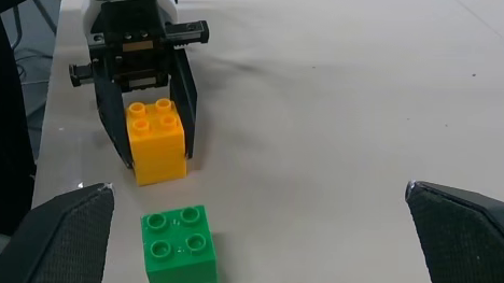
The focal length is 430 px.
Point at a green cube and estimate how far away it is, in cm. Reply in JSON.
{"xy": [180, 255], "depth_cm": 18.4}
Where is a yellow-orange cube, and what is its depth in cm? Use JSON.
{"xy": [153, 141], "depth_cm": 23.7}
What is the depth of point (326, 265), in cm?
21.5
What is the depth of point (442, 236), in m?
0.086
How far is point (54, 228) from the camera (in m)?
0.071
